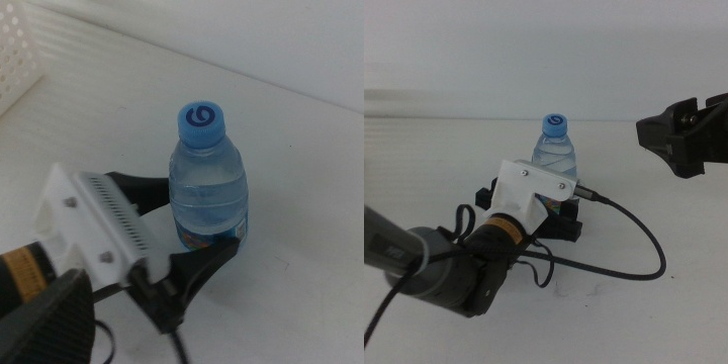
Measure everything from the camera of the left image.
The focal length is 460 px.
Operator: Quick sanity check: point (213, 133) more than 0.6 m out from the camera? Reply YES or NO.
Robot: NO
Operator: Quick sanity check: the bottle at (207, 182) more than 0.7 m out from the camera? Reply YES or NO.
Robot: NO
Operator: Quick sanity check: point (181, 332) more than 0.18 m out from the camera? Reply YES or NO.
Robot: YES
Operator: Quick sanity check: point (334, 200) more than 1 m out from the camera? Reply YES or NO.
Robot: NO
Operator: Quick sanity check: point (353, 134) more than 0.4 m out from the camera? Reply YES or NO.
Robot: YES
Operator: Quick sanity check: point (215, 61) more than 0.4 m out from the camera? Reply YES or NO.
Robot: YES
